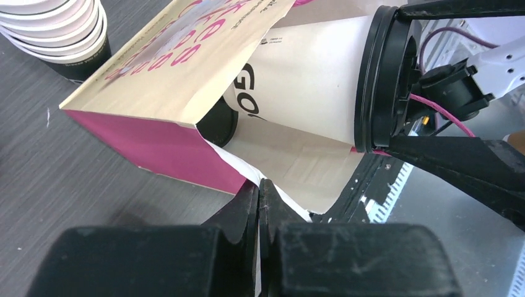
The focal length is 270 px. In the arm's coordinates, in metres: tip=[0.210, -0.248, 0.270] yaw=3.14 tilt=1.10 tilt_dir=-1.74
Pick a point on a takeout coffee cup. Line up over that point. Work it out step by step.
Takeout coffee cup: pixel (53, 17)
Going straight down, the gripper lands at: (205, 195)
Error right in the picture: about -0.143 m
Error up in the picture: about 0.132 m
Picture right, in the arm's axes = (cos(yaw), sin(yaw)) = (cos(3.14), sin(3.14)) = (-1.000, 0.002)
Picture up, in the arm's axes = (-sin(yaw), cos(yaw)) = (-0.002, -1.000)
Move = error right * picture right + error up * picture up = -0.143 * (-1.000, 0.002) + 0.132 * (-0.002, -1.000) = (0.143, -0.132) m
Target = tip + move = (0.210, -0.248) + (0.143, -0.132) = (0.353, -0.380) m
Distance to move = sqrt(0.143^2 + (-0.132)^2) = 0.195 m
Already lined up (within 0.02 m)? 0.195 >= 0.02, so no
